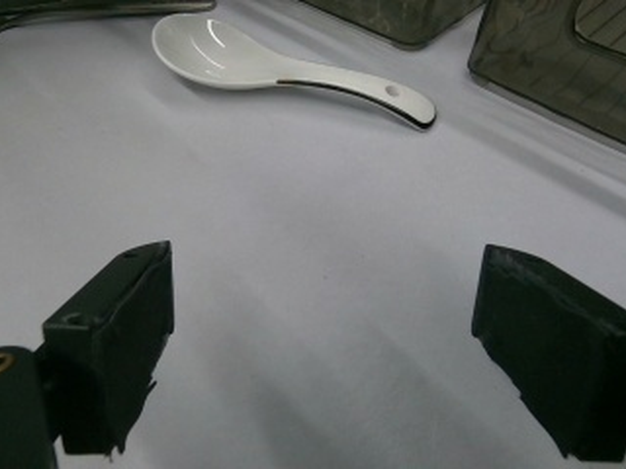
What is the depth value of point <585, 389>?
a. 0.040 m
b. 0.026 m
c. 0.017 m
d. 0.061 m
d.
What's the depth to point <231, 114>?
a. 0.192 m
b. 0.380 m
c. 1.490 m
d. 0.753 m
a.
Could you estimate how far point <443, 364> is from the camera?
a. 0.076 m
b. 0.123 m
b.
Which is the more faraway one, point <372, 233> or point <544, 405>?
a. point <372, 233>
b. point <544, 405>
a.
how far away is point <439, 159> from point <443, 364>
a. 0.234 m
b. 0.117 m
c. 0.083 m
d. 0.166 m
c.
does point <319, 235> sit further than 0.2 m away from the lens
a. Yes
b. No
b.
